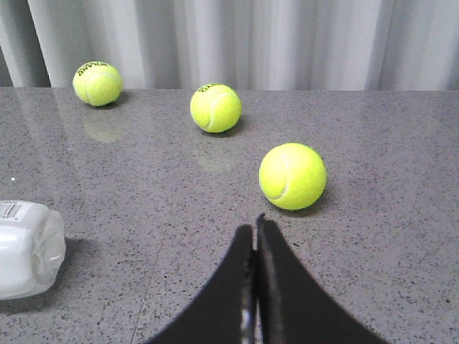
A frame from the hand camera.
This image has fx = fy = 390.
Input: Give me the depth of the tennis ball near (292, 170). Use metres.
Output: 0.363 metres, roughly.
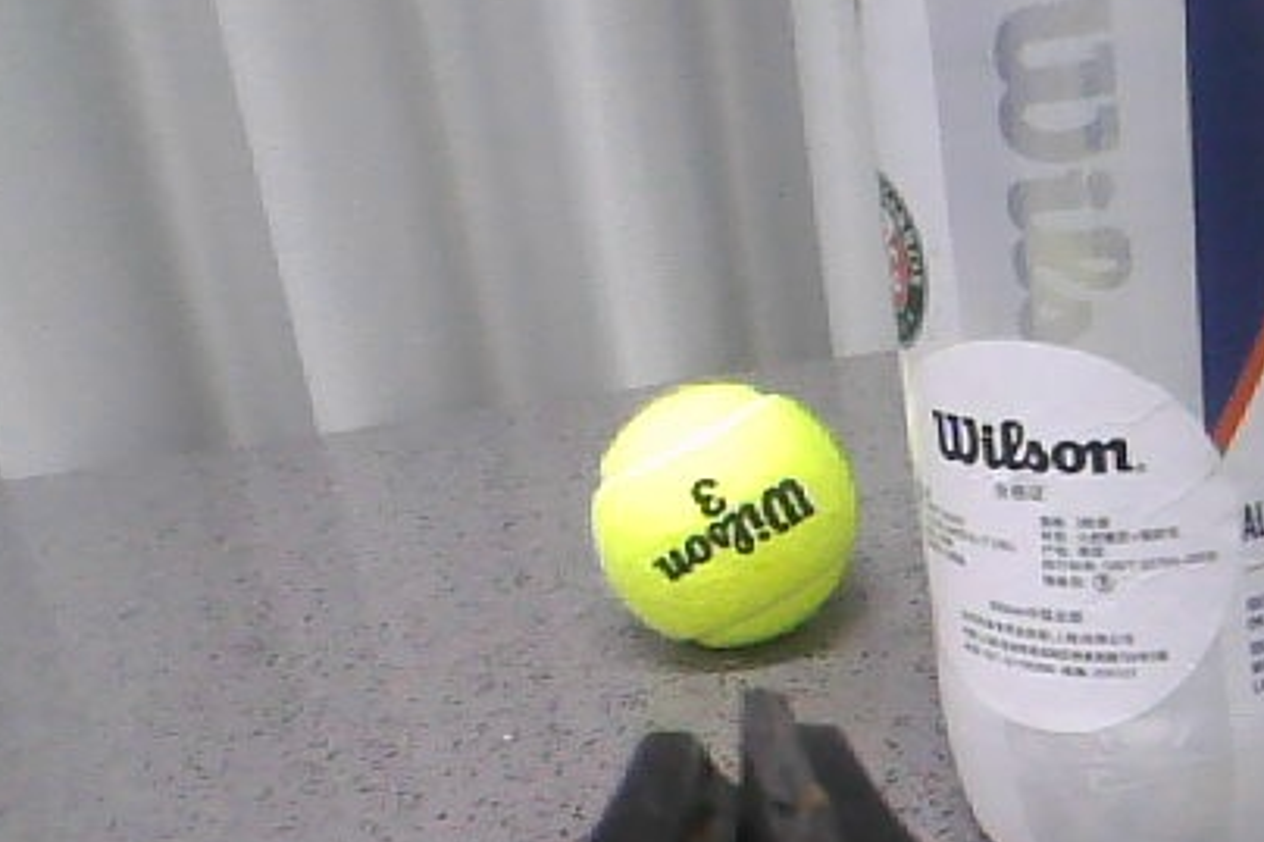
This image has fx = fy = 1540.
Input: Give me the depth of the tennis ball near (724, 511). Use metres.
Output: 0.366 metres, roughly.
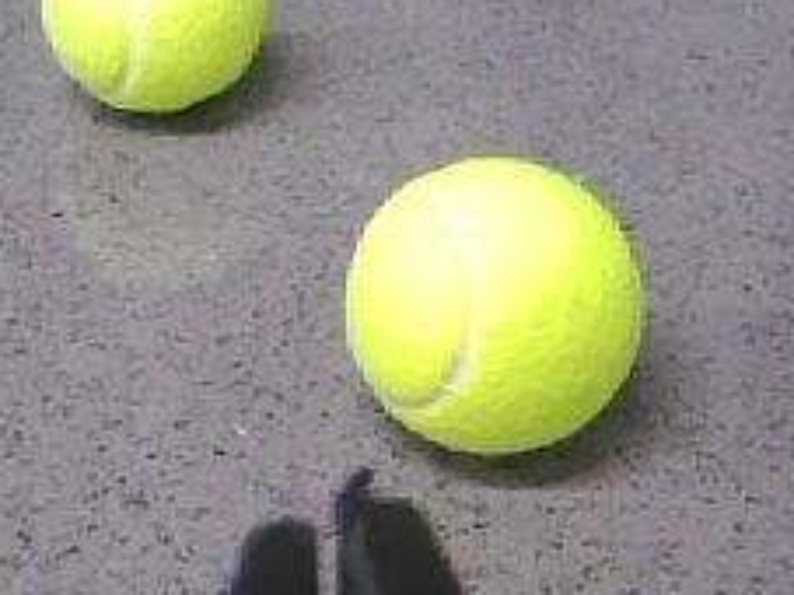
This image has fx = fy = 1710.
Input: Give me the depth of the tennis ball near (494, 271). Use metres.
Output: 0.364 metres, roughly.
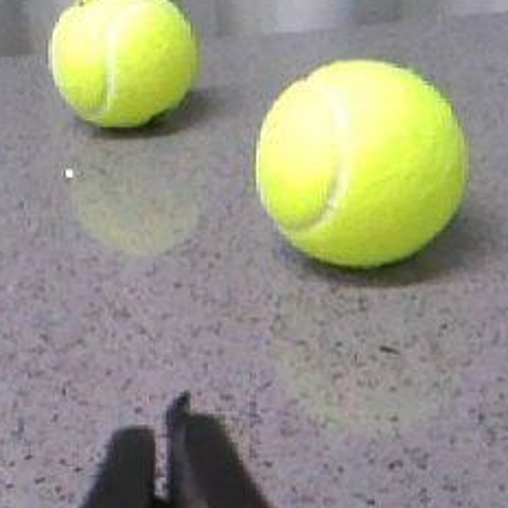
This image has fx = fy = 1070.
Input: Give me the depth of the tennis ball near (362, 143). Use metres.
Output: 0.323 metres, roughly.
